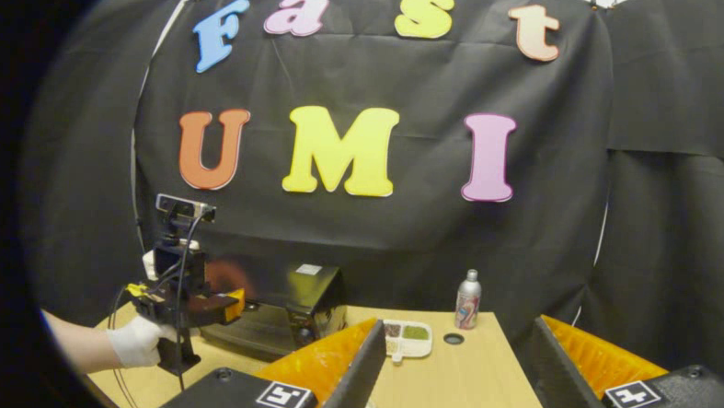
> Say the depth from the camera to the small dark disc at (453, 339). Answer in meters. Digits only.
0.650
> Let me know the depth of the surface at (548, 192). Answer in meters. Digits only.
0.771
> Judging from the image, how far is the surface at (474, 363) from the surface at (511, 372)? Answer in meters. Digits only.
0.092
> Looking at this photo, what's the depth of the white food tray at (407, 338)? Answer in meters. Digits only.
0.659
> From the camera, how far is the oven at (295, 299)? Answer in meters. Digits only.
0.553
